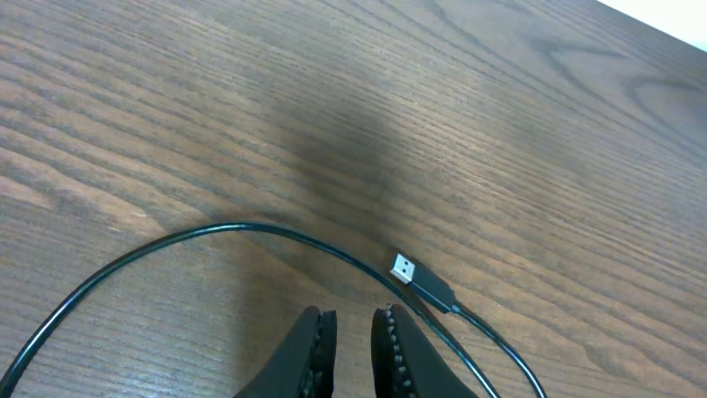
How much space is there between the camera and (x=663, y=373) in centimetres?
22.8

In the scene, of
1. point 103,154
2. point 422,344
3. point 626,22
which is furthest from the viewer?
point 626,22

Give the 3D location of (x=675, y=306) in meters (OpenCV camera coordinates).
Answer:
(0.224, 0.075, 0.249)

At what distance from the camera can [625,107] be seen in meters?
0.31

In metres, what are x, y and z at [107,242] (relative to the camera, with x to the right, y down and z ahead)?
(-0.119, 0.021, 0.170)

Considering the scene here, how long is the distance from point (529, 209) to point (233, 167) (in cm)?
19.4

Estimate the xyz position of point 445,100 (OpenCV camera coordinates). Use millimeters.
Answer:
(65, -72, 259)

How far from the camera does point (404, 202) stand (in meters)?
0.22

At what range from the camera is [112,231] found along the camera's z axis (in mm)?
172

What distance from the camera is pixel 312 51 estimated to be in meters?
0.24

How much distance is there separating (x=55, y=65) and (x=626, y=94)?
1.406 feet

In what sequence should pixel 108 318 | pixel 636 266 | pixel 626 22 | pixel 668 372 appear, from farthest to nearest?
pixel 626 22
pixel 636 266
pixel 668 372
pixel 108 318

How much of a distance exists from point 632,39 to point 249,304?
431 mm

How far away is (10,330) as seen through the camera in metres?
0.15

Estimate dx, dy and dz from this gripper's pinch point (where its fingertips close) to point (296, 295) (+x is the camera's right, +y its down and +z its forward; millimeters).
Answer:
(-30, 16, 89)

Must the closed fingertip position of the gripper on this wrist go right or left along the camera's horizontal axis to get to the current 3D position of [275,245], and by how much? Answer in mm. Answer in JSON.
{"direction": "left", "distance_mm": 42}

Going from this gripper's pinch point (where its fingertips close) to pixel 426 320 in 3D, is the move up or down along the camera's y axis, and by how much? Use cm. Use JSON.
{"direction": "down", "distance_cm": 3.2}

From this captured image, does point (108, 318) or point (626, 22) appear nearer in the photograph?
point (108, 318)

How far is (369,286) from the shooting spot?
0.20m

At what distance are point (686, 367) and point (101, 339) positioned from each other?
341 millimetres

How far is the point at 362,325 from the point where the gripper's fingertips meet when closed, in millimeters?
98

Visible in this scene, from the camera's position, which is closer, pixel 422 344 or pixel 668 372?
pixel 422 344

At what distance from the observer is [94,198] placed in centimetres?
17.5

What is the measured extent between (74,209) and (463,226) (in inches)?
8.30

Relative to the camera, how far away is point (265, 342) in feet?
0.57

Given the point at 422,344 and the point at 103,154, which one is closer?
the point at 422,344

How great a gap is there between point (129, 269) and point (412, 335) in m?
0.15
